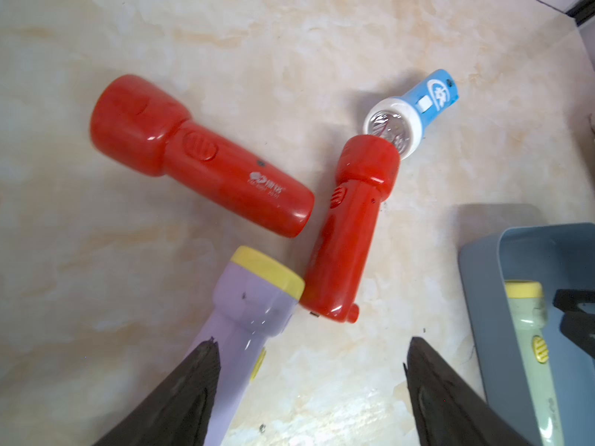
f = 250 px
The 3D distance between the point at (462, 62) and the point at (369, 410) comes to 36 centimetres.
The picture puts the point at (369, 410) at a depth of 18 centimetres.
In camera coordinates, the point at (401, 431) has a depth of 18 centimetres.
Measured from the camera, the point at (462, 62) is 29 centimetres away.
